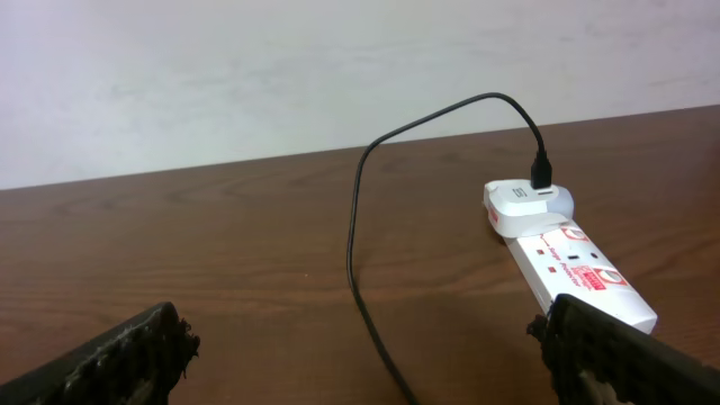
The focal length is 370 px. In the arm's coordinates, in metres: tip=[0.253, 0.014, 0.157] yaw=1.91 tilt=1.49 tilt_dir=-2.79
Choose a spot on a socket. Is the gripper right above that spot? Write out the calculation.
Socket: at (574, 264)
Where the gripper would land: below the image
Gap right in the image ≈ 0.157 m
Gap up in the image ≈ 0.168 m
Image right, in the arm's axes = (cos(yaw), sin(yaw)) = (cos(1.91), sin(1.91)) = (-0.333, 0.943)
Image up, in the arm's axes = (-sin(yaw), cos(yaw)) = (-0.943, -0.333)
Move = gap right * image right + gap up * image up = 0.157 * (-0.333, 0.943) + 0.168 * (-0.943, -0.333) = (-0.211, 0.092) m
New position = tip + move = (0.253, 0.014) + (-0.211, 0.092) = (0.042, 0.106) m
Distance to move = sqrt((-0.211)^2 + 0.092^2) = 0.230 m
Lined up (within 0.02 m)? 0.230 >= 0.02, so no
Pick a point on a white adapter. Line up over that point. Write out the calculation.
White adapter: at (523, 208)
Where the gripper would land: below the image
Gap right in the image ≈ 0.132 m
Gap up in the image ≈ 0.215 m
Image right, in the arm's axes = (cos(yaw), sin(yaw)) = (cos(1.91), sin(1.91)) = (-0.333, 0.943)
Image up, in the arm's axes = (-sin(yaw), cos(yaw)) = (-0.943, -0.333)
Move = gap right * image right + gap up * image up = 0.132 * (-0.333, 0.943) + 0.215 * (-0.943, -0.333) = (-0.247, 0.053) m
New position = tip + move = (0.253, 0.014) + (-0.247, 0.053) = (0.006, 0.067) m
Distance to move = sqrt((-0.247)^2 + 0.053^2) = 0.253 m
Lined up before the move (within 0.02 m)? 0.253 >= 0.02, so no
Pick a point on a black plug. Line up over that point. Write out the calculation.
Black plug: at (543, 174)
Where the gripper would land: below the image
Gap right in the image ≈ 0.159 m
Gap up in the image ≈ 0.239 m
Image right, in the arm's axes = (cos(yaw), sin(yaw)) = (cos(1.91), sin(1.91)) = (-0.333, 0.943)
Image up, in the arm's axes = (-sin(yaw), cos(yaw)) = (-0.943, -0.333)
Move = gap right * image right + gap up * image up = 0.159 * (-0.333, 0.943) + 0.239 * (-0.943, -0.333) = (-0.278, 0.070) m
New position = tip + move = (0.253, 0.014) + (-0.278, 0.070) = (-0.025, 0.084) m
Distance to move = sqrt((-0.278)^2 + 0.070^2) = 0.287 m
Lined up before the move (within 0.02 m)? 0.287 >= 0.02, so no
